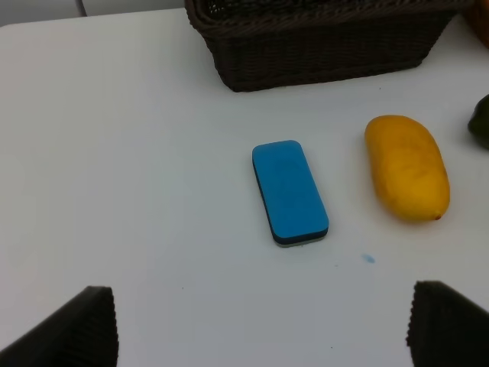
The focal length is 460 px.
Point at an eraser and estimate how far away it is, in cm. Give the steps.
Location: (289, 192)
Opposite edges: (263, 200), (316, 185)
Span in the image = √((316 − 263)² + (200 − 185)²) = 55 px
Actual span ≈ 5.0 cm
Depth = focal length × actual span ÷ span in the image = 460 × 5.0 ÷ 55 = 41.8 cm
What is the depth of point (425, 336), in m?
0.108
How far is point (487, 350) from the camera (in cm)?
8.8
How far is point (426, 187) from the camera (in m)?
0.377
